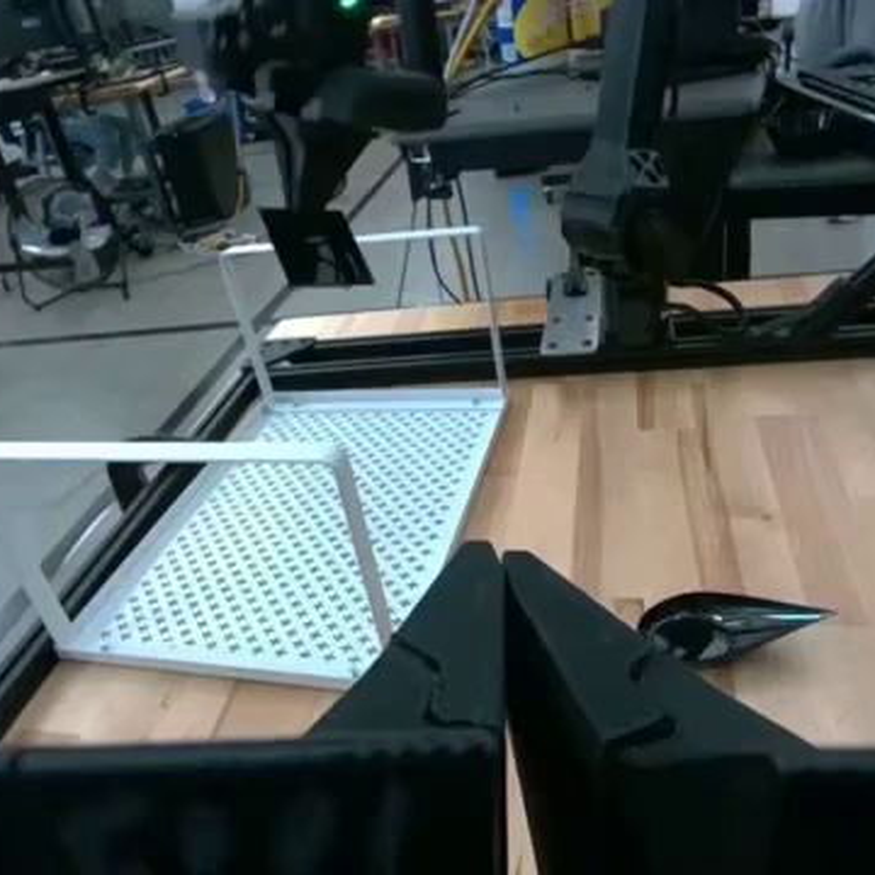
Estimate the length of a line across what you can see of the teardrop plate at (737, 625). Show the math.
True size ≈ 3.5 cm
Edge pixels: (735, 594), (735, 657)
Apparent size = 657 - 594 = 63 px
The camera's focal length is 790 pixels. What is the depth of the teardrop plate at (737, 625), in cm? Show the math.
Distance = focal length × true size / apparent size = 790 × 3.5 / 63 = 43.9 cm
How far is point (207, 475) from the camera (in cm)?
65.2
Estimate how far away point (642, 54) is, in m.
0.575
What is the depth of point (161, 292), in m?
3.847
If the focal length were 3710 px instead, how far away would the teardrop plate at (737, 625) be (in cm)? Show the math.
Distance = focal length × true size / apparent size = 3710 × 3.5 / 63 = 206.1 cm
